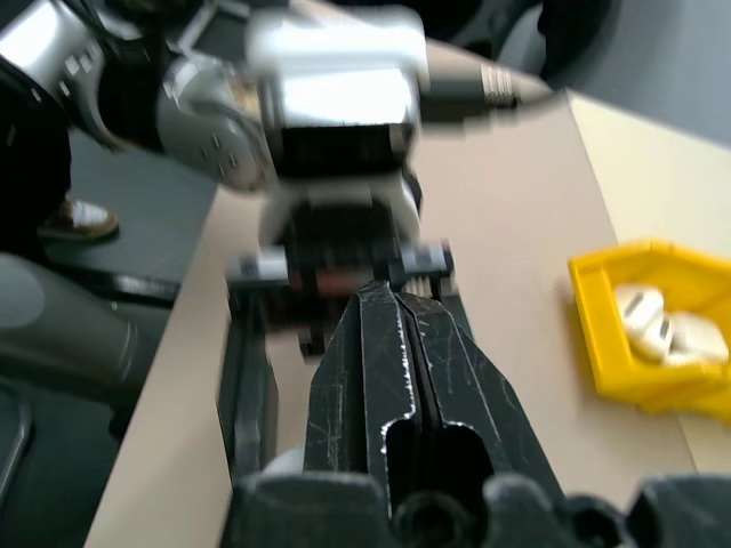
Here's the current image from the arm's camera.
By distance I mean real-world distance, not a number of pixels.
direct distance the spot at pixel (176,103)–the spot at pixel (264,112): 0.132 meters.
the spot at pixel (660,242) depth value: 0.348 meters.
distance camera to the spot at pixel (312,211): 0.152 meters.
